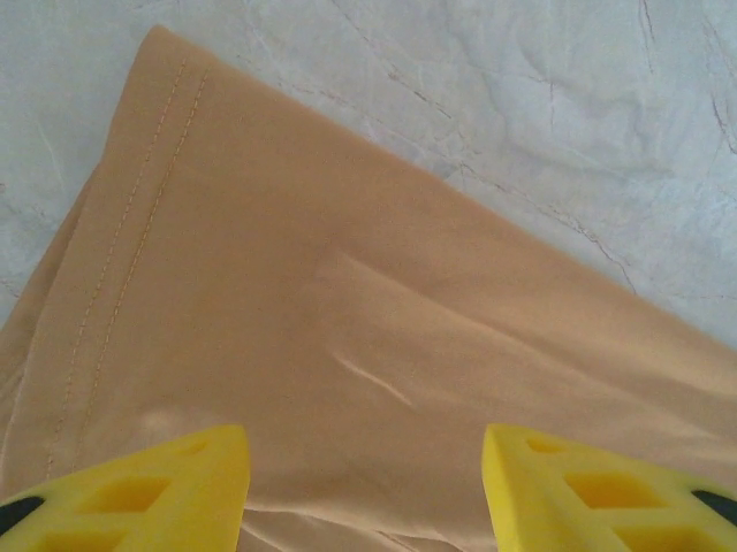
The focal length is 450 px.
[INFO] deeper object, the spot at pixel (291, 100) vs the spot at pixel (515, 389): spot at pixel (515, 389)
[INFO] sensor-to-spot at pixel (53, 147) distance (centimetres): 13.2
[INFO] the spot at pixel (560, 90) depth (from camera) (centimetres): 15.0
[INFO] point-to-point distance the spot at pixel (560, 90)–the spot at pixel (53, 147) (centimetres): 16.0
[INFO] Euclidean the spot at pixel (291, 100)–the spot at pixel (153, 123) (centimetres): 4.2
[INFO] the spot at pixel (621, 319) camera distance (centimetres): 16.9
